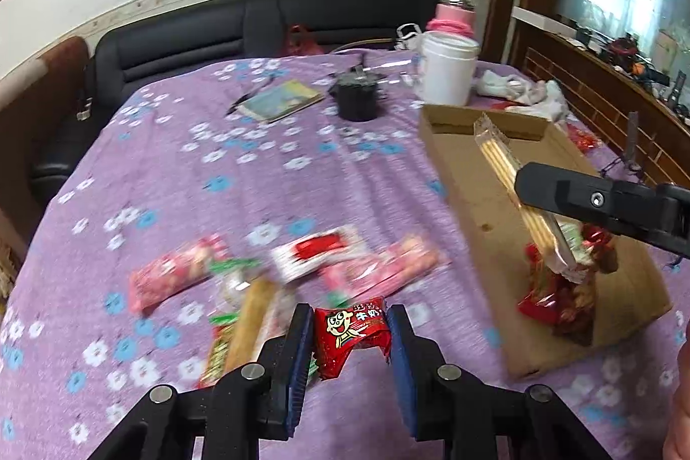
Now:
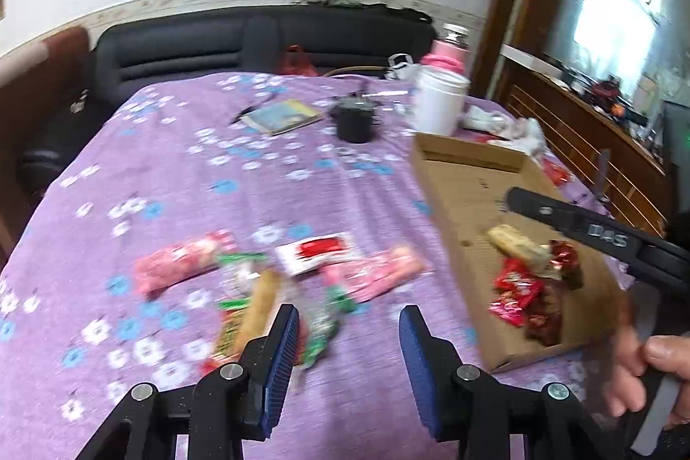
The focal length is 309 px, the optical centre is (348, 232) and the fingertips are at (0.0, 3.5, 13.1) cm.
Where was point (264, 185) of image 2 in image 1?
[260, 178]
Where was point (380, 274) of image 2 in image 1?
[387, 272]
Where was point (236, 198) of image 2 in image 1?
[232, 195]
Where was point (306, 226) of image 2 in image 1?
[306, 221]
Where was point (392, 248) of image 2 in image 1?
[400, 240]
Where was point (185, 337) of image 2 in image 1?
[179, 356]
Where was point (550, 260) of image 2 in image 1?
[581, 241]
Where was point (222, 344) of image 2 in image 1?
[212, 364]
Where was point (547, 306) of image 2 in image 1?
[578, 298]
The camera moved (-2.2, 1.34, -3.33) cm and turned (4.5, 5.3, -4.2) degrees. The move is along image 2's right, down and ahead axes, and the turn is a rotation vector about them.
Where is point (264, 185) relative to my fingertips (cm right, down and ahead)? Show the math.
In image 1: (260, 178)
Lens distortion: small
With the camera's turn undone = (260, 178) rotated by (-4.5, -5.3, 4.2) degrees = (233, 194)
Shift in x = 233 − 264 = -31 px
Pixels from centre = 233 − 348 = -115 px
Depth = (focal length × move right − pixels from centre × move ahead) / shift = (309 × (-2.2) − (-115) × (-3.33)) / (-31) = (-679.8 − 382.95) / (-31) = -1062.75 / (-31) = 34.3 cm
Right of the camera ≈ -9.6 cm
Down from the camera ≈ -5.4 cm
From the fingertips = (right, down, depth) − fingertips = (-9.6, -5.4, 34.3) − (0.0, 3.5, 13.1) = (-9.6, -8.9, 21.2) cm
If I closed now, would that point be between the fingertips? no
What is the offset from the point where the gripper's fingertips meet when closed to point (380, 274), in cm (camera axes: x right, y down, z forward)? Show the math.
In image 1: (387, 272)
Lens distortion: small
With the camera's turn undone = (387, 272) rotated by (-4.5, -5.3, 4.2) degrees = (355, 298)
Shift in x = 355 − 380 = -25 px
Pixels from centre = 355 − 348 = 7 px
Depth = (focal length × move right − pixels from centre × move ahead) / shift = (309 × (-2.2) − 7 × (-3.33)) / (-25) = (-679.8 − (-23.31)) / (-25) = -656.49 / (-25) = 26.3 cm
Right of the camera = (x − centre x) × depth / focal length = (380 − 348) × 26.3 / 309 = 2.7 cm
Down from the camera = (y − centre y) × depth / focal length = (274 − 232) × 26.3 / 309 = 3.6 cm
From the fingertips = (right, down, depth) − fingertips = (2.7, 3.6, 26.3) − (0.0, 3.5, 13.1) = (2.7, 0.1, 13.2) cm
If I closed now, would that point be between the fingertips? no
